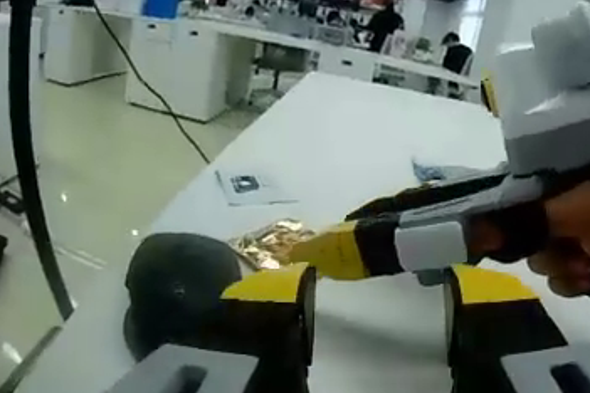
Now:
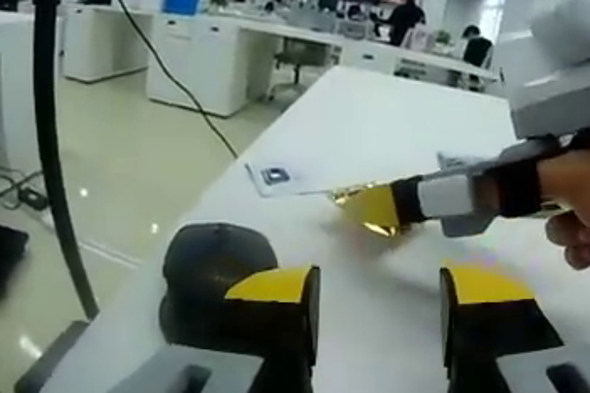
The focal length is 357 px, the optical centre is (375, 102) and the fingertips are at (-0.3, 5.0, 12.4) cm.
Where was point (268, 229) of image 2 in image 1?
[234, 239]
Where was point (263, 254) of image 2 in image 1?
[226, 266]
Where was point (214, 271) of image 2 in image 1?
[176, 282]
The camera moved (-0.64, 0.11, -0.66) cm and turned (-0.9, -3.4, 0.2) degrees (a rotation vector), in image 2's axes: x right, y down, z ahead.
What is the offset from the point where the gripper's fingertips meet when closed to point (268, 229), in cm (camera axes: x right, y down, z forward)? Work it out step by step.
In image 1: (234, 239)
Lens distortion: too large to triangulate
Depth by eye ≈ 21.8 cm
Right of the camera ≈ -7.1 cm
Down from the camera ≈ 8.4 cm
Offset = (right, down, depth) − fingertips = (-7.1, 8.4, 21.8) − (-0.3, 5.0, 12.4) = (-6.8, 3.4, 9.4) cm
If I closed now, would that point be between the fingertips? no
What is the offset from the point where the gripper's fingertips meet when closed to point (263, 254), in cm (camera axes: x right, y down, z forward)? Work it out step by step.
In image 1: (226, 266)
Lens distortion: too large to triangulate
Depth by eye ≈ 16.6 cm
Right of the camera ≈ -5.8 cm
Down from the camera ≈ 7.8 cm
Offset = (right, down, depth) − fingertips = (-5.8, 7.8, 16.6) − (-0.3, 5.0, 12.4) = (-5.5, 2.8, 4.2) cm
If I closed now, would that point be between the fingertips? no
